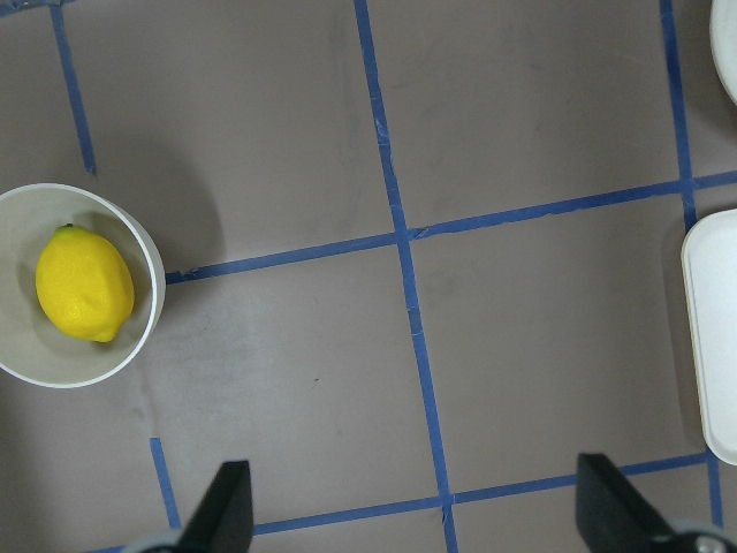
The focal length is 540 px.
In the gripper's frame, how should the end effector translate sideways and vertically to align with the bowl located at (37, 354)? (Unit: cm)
left by 27.3 cm / down by 3.1 cm
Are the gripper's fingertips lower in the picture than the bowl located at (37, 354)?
yes
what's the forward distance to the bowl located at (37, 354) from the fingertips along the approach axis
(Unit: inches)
10.0 in
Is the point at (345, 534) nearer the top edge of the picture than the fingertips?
no
